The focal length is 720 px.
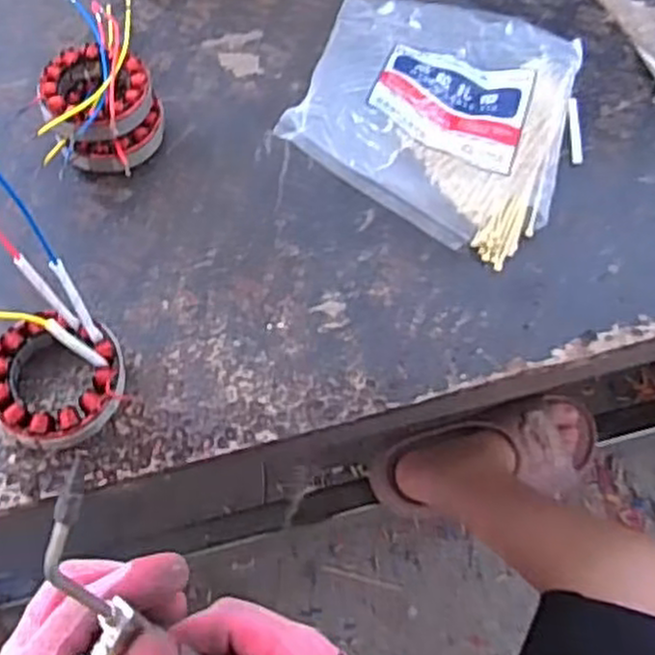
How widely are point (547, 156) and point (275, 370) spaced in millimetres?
274

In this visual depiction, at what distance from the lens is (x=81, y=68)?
1.739 ft

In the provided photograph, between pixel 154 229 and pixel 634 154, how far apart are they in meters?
0.374

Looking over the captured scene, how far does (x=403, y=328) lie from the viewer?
0.521 metres

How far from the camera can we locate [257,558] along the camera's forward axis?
0.986 meters

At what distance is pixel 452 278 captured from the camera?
541 millimetres

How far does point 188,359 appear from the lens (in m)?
0.493

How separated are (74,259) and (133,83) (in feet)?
0.466

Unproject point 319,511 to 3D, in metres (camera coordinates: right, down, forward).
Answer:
(-0.017, 0.199, 0.872)

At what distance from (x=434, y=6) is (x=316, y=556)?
2.221 feet

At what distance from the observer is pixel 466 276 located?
54.3 cm

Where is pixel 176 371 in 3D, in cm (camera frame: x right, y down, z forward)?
(-10.3, 2.9, 48.9)

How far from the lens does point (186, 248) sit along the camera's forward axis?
52.9cm

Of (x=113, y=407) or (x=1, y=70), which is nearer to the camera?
(x=113, y=407)

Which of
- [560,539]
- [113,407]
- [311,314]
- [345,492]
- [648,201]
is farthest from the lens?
[345,492]

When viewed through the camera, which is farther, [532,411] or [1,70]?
[532,411]

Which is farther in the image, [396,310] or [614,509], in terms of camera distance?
[614,509]

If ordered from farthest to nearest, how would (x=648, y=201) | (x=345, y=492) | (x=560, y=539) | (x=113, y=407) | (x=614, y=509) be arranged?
(x=614, y=509)
(x=345, y=492)
(x=560, y=539)
(x=648, y=201)
(x=113, y=407)

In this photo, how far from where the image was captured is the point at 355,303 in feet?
1.721

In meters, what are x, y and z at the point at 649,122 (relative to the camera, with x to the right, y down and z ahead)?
(0.251, -0.169, 0.619)

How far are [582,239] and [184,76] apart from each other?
34.0 cm

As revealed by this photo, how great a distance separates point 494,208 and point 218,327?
0.222 meters

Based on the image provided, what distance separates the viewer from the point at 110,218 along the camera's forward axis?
0.534 meters
